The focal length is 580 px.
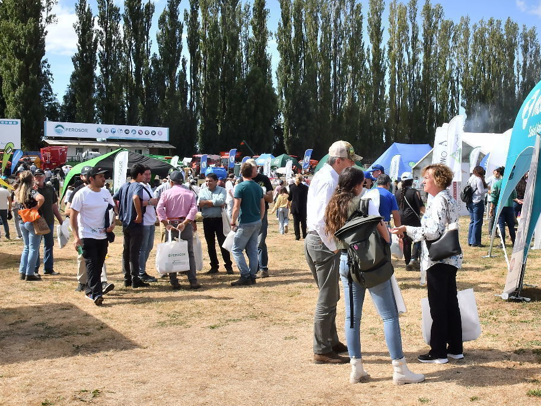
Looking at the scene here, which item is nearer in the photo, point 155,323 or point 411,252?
point 155,323

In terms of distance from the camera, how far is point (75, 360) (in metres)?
5.16

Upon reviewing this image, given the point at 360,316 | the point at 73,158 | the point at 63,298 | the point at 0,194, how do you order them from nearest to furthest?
the point at 360,316 → the point at 63,298 → the point at 0,194 → the point at 73,158

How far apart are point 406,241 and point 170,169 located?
48.7 feet

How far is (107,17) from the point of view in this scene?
150ft

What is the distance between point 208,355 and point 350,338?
155cm

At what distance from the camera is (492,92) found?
49810 millimetres

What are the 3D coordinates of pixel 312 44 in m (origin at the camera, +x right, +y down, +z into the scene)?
(3.45, -12.88, 46.82)

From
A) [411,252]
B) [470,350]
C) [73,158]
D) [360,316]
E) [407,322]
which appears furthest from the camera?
[73,158]

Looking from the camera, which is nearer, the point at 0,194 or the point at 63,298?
the point at 63,298

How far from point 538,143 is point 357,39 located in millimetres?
42198

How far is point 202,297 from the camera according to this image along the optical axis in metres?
7.88

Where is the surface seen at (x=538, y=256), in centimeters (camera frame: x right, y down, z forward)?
(498, 99, 1069)

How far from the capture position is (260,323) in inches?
255

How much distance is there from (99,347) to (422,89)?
154 feet

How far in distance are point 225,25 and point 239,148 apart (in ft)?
33.1

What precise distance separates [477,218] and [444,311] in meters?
8.15

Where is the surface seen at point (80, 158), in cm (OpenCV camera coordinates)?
(-1379, -321, 4173)

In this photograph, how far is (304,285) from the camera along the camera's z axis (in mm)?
8595

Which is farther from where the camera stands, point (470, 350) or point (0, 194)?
point (0, 194)

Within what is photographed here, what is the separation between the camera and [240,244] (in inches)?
336

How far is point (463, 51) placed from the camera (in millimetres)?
49464

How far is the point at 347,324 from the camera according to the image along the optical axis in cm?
437
